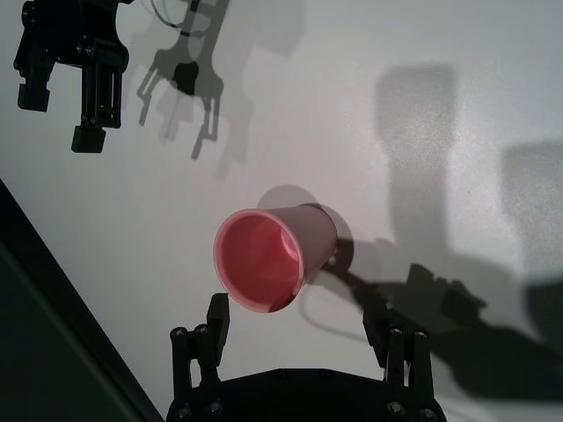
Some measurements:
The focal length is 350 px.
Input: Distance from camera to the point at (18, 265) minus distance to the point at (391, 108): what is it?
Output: 588 mm.
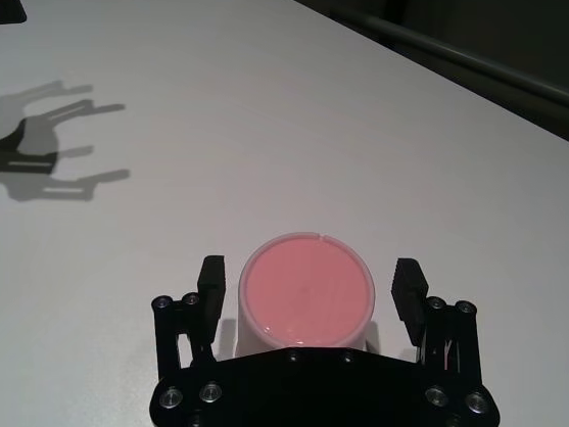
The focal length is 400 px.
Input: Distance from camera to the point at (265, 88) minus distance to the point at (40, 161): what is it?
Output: 62 mm.
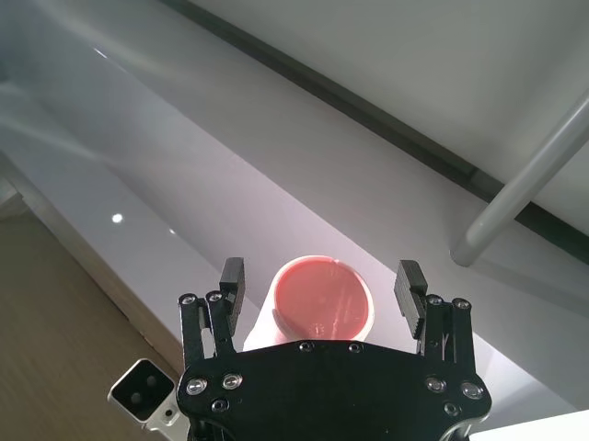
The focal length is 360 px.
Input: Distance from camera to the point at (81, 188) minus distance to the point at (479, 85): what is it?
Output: 530 mm.
